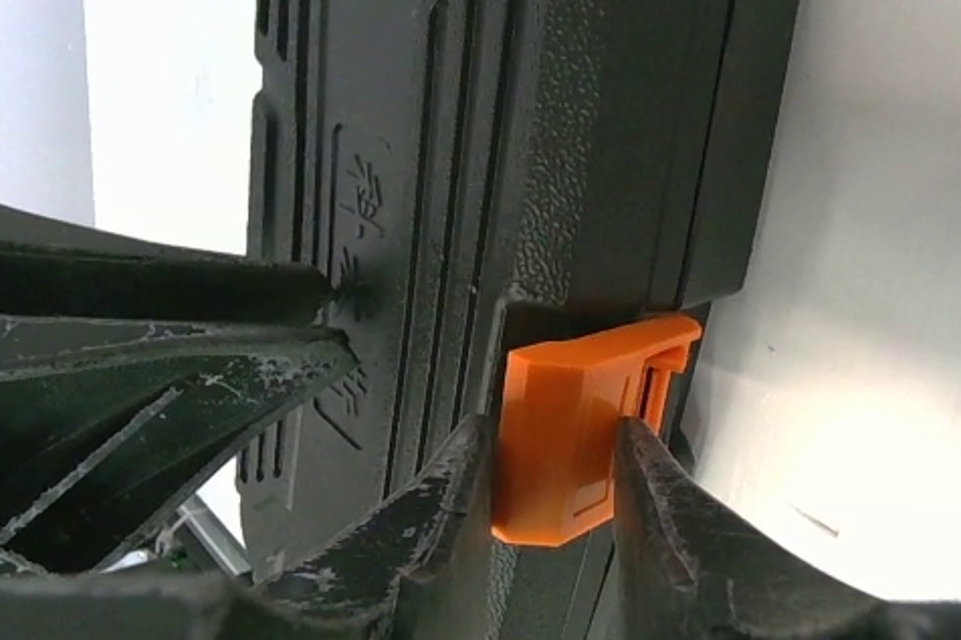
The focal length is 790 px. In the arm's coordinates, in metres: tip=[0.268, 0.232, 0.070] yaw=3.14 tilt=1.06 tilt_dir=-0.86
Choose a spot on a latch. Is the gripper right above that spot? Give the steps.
Latch: at (568, 433)
Spot straight below the gripper: (749, 382)
Offset right in the image ≈ 0.013 m, ignoring height (the point only appears left of the landing spot because of the viewpoint)
Offset up in the image ≈ 0.004 m
Image right, in the arm's axes = (cos(yaw), sin(yaw)) = (cos(3.14), sin(3.14)) = (-1.000, 0.002)
Image up, in the arm's axes = (-sin(yaw), cos(yaw)) = (-0.002, -1.000)
Move = offset right × image right + offset up × image up = 0.013 × (-1.000, 0.002) + 0.004 × (-0.002, -1.000) = (-0.013, -0.004) m
New position = tip + move = (0.268, 0.232) + (-0.013, -0.004) = (0.255, 0.228) m
Length of the move = √((-0.013)² + (-0.004)²) = 0.014 m
Lined up (within 0.02 m)? 0.014 < 0.02, so yes
